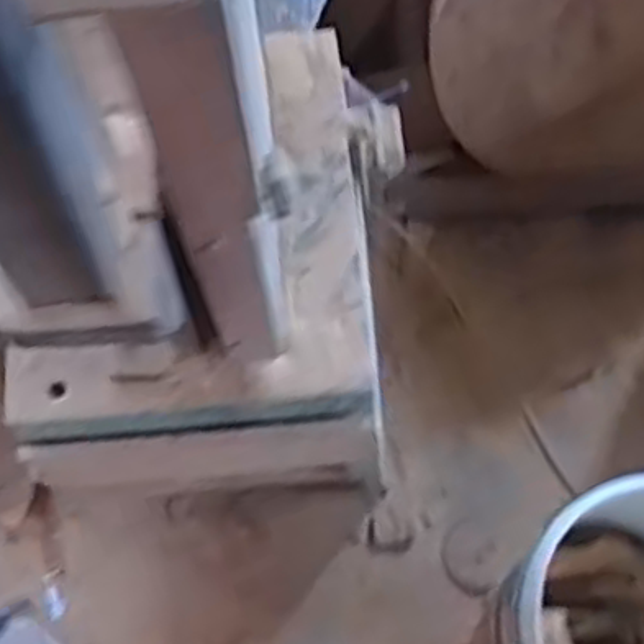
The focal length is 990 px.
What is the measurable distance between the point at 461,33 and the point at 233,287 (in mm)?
813

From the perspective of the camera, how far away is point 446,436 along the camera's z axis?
1.451 meters

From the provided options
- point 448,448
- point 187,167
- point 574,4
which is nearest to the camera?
point 187,167

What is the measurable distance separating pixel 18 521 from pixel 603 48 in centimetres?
103.2

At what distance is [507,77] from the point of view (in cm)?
139.5

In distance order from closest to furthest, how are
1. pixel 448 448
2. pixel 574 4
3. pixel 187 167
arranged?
pixel 187 167, pixel 574 4, pixel 448 448

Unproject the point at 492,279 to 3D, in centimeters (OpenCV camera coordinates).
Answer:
(26.4, -6.6, 153.1)

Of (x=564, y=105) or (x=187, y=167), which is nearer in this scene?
(x=187, y=167)

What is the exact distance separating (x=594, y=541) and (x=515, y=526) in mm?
149

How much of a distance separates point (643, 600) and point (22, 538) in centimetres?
83.3

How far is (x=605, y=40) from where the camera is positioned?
1325 mm

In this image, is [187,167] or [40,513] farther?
[40,513]

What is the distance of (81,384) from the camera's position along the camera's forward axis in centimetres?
90.8

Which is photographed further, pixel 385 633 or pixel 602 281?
pixel 602 281

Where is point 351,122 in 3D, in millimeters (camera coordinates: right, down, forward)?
(32, -216, 1059)

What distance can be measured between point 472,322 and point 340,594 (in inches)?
17.73

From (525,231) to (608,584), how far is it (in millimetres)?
548

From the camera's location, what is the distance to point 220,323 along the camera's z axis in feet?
2.328

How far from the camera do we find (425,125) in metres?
1.482

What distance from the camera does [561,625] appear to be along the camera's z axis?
3.734 ft

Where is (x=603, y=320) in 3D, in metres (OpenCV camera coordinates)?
(0.426, -0.003, 1.491)

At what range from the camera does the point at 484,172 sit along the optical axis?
5.018 ft

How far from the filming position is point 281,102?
40.13 inches
